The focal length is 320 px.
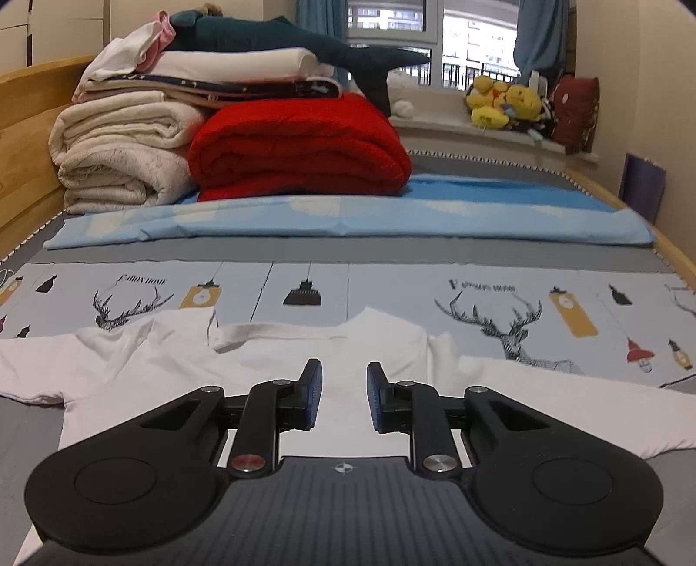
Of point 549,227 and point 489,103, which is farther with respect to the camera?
point 489,103

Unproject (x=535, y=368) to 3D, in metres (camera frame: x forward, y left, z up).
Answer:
(0.359, -0.244, -0.097)

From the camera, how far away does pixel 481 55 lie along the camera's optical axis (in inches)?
60.34

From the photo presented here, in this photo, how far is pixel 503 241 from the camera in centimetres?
62.7

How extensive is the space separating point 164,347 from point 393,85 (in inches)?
47.68

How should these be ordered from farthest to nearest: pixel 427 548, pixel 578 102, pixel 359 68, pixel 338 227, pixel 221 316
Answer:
pixel 578 102, pixel 359 68, pixel 338 227, pixel 221 316, pixel 427 548

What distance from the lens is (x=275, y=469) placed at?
0.057 m

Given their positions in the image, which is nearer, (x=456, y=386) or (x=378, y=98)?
(x=456, y=386)

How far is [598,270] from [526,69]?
1.428 m

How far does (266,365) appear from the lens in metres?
0.375

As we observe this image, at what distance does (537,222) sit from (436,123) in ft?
2.174

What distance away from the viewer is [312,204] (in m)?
0.709

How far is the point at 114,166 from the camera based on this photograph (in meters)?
0.696

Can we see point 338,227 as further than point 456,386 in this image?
Yes

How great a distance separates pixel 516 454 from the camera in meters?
0.055

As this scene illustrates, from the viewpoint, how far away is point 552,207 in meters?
0.706

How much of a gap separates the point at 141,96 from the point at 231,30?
0.330 metres

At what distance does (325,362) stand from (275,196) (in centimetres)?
51.1

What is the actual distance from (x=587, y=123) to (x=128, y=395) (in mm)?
1677

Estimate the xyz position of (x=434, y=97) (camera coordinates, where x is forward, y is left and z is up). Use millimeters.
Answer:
(1576, -511, 1113)

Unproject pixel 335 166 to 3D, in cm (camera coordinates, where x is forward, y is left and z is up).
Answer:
(74.0, 2.2, 30.1)

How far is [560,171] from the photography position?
3.743ft

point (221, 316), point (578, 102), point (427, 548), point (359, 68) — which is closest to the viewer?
point (427, 548)
